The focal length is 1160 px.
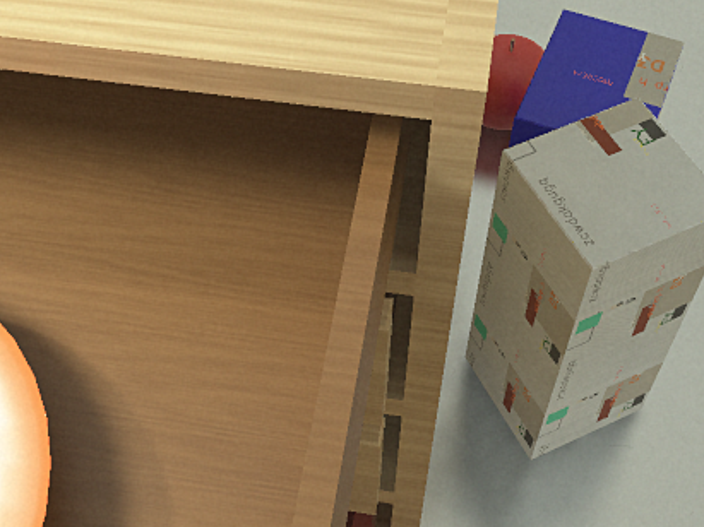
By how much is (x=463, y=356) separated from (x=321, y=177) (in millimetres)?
375

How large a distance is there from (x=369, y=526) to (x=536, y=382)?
163 mm

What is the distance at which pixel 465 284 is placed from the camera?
75.2 centimetres

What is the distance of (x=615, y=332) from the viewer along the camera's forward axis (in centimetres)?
59.0

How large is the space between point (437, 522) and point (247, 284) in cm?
35.7

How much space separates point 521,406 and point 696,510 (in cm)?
11.4

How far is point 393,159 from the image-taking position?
0.991 feet

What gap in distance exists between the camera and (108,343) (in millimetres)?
331

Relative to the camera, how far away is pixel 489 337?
26.37 inches

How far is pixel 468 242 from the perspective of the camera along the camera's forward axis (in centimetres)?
77.1

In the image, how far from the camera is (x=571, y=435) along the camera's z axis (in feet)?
2.237

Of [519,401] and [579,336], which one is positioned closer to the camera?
[579,336]

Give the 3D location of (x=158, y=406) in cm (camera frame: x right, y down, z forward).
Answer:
(-5.3, 4.0, 32.0)

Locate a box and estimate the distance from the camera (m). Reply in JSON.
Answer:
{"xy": [588, 272], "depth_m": 0.523}

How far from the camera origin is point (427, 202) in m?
0.319

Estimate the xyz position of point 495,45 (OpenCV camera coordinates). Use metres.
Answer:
(0.097, -0.147, 0.788)
